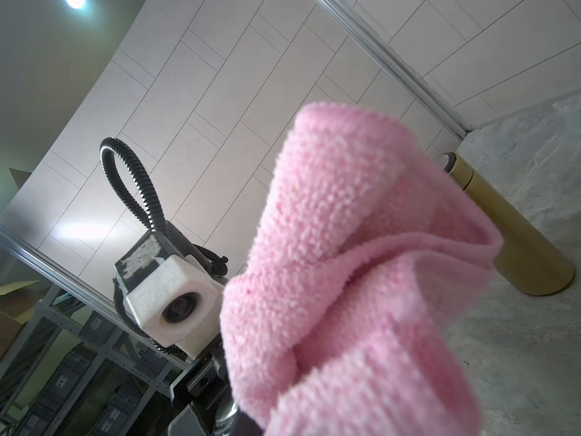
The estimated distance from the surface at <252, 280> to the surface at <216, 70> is 812 millimeters.
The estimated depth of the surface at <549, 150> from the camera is 505 millimeters.
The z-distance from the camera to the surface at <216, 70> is 723 millimeters.
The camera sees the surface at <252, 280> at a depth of 61 millimeters.
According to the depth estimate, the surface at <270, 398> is 59 millimeters from the camera.
